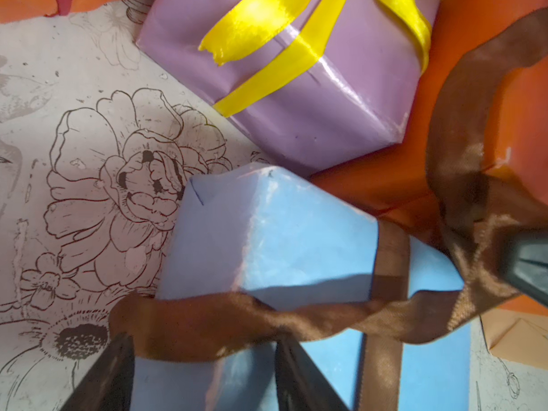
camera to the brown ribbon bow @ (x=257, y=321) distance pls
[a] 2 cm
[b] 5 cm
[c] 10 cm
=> c
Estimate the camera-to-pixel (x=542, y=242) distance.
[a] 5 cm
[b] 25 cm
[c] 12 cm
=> c
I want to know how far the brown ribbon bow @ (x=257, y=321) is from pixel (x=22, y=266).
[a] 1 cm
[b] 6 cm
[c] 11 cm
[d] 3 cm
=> c
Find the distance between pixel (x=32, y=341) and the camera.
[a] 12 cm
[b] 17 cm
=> a
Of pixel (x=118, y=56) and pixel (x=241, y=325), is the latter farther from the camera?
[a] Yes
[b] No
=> b
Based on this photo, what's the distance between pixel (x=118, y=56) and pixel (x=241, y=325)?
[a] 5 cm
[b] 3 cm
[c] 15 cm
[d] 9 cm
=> c
